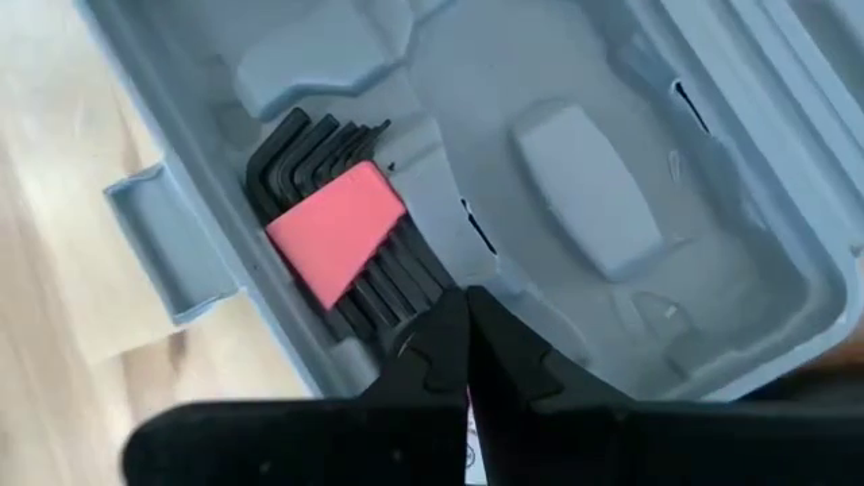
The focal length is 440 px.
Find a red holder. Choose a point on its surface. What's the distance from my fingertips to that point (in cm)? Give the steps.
Where the fingertips would meet: pixel (470, 316), depth ≈ 10.9 cm
Red holder: pixel (339, 235), depth ≈ 11.7 cm
Forward = object depth - fingertip depth = 11.7 - 10.9 = 0.8 cm
Right of the fingertips ≈ -3.4 cm
Down from the fingertips ≈ -2.0 cm
Distance = sqrt(forward^2 + right^2 + down^2) = sqrt(0.8^2 + (-3.4)^2 + (-2.0)^2) = 4.0 cm
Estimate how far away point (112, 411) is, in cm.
14.3
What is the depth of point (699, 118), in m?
0.112
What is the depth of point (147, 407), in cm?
14.2
